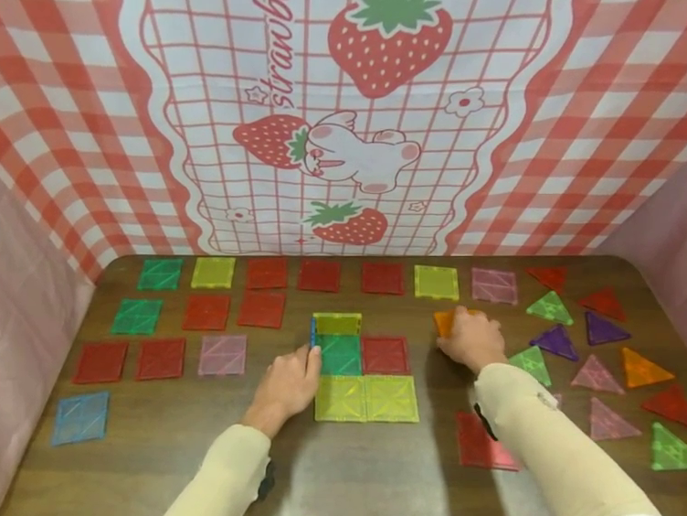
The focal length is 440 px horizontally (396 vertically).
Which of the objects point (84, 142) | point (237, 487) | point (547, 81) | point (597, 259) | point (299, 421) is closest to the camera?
point (237, 487)

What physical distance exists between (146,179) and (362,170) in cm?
32.9

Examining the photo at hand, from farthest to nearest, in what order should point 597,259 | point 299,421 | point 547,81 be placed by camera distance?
1. point 597,259
2. point 299,421
3. point 547,81

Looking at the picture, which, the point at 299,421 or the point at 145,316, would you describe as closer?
the point at 299,421

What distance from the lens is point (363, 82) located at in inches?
19.41

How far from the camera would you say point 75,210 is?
0.688 metres

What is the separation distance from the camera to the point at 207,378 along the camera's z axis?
689 millimetres

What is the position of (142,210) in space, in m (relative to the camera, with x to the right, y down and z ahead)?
(-0.343, -0.089, 0.720)

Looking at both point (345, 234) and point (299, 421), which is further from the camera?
point (345, 234)

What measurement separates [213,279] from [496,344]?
0.489m

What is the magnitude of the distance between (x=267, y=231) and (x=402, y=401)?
377 millimetres

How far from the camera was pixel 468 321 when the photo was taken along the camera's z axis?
2.228ft

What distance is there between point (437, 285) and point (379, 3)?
53.6 cm

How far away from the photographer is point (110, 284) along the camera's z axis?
78.9 cm

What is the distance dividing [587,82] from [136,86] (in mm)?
531

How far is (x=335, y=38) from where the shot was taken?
0.444 meters

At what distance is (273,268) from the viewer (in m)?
0.839

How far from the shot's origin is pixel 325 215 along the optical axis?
0.737 metres

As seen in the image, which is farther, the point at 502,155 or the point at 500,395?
the point at 502,155

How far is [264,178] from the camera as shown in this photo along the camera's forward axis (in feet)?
2.140

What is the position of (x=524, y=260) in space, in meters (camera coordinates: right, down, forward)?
(0.332, 0.003, 0.869)

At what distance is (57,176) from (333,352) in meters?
0.526

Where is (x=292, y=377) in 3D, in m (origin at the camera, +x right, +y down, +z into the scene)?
(-0.070, 0.174, 0.594)
